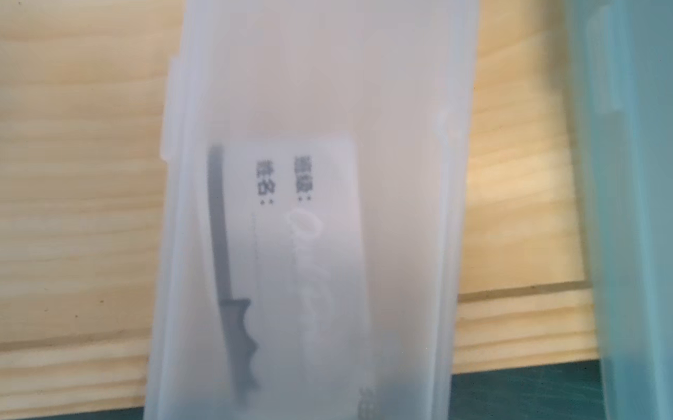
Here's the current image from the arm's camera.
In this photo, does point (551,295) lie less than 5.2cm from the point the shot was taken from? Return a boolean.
false

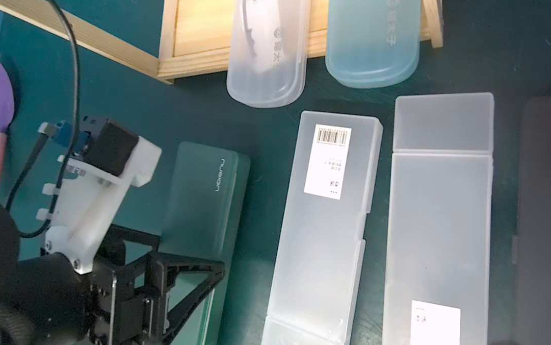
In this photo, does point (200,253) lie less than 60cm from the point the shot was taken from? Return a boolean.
true

